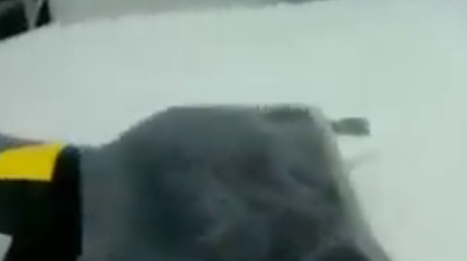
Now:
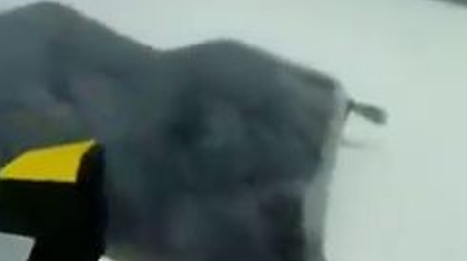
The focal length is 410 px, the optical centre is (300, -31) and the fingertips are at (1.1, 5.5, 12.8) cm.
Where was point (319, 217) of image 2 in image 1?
[383, 257]
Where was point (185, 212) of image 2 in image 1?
out of view
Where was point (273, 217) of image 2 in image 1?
out of view
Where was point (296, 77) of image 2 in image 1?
[264, 119]
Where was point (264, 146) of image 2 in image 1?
[274, 209]
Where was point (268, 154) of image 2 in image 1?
[286, 215]
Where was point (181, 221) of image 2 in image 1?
out of view
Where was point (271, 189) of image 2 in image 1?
[315, 253]
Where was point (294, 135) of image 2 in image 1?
[298, 182]
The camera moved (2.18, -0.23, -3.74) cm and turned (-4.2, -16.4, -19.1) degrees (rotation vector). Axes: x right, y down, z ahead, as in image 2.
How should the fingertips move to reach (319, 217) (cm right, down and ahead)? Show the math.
In image 1: (383, 257)
Lens distortion: large, but it mostly cancels out here
Without the rotation = (383, 257) rotated by (4.2, 16.4, 19.1) degrees = (405, 262)
Parallax in x = 405 - 319 = 86 px
Pixels from centre = 405 - 300 = 105 px
Depth = (focal length * move right - pixels from centre * move ahead) / parallax = (410 * 2.18 - 105 * (-3.74)) / 86 = (893.8 - (-392.7)) / 86 = 1286.5 / 86 = 15.0 cm
Right of the camera: about 0.8 cm
Down from the camera: about 10.5 cm
From the fingertips = (right, down, depth) - fingertips = (0.8, 10.5, 15.0) - (1.1, 5.5, 12.8) = (-0.3, 5.0, 2.2) cm
Between the fingers? no
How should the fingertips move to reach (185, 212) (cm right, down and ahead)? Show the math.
In image 1: out of view, so can't triangulate
Depth: about 15.4 cm
Right of the camera: about -5.2 cm
Down from the camera: about 10.8 cm
From the fingertips = (right, down, depth) - fingertips = (-5.2, 10.8, 15.4) - (1.1, 5.5, 12.8) = (-6.3, 5.3, 2.6) cm
Between the fingers? no
